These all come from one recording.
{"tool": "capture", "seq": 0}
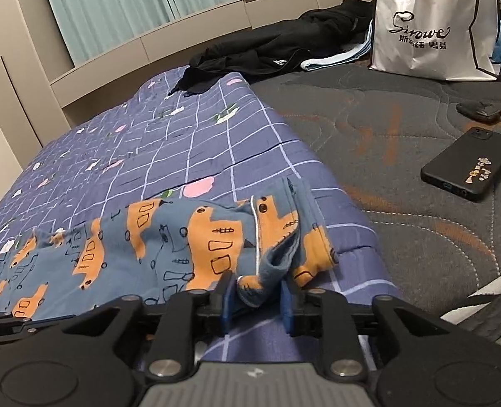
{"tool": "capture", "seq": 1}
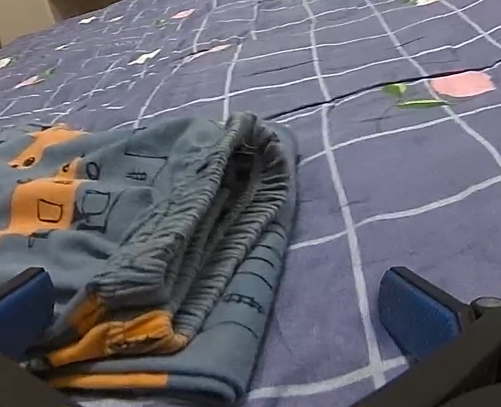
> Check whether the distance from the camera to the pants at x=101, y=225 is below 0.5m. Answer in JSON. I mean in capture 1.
{"estimate": true}
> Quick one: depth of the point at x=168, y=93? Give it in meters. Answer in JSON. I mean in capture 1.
{"estimate_m": 0.397}
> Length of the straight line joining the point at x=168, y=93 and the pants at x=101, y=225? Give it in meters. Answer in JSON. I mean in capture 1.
{"estimate_m": 0.222}
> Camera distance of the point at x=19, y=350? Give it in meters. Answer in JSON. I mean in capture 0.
{"estimate_m": 0.050}
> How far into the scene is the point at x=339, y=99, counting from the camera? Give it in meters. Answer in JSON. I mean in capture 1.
{"estimate_m": 0.315}
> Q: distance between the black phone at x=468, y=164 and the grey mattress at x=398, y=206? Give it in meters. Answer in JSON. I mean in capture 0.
{"estimate_m": 0.107}
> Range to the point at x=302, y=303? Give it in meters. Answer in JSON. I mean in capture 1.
{"estimate_m": 0.161}
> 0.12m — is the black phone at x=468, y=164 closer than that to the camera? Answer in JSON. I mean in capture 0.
{"estimate": false}
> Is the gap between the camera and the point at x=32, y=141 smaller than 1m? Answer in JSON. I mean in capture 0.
{"estimate": false}
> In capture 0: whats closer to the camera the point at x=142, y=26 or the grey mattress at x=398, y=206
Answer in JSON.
{"estimate": "grey mattress at x=398, y=206"}
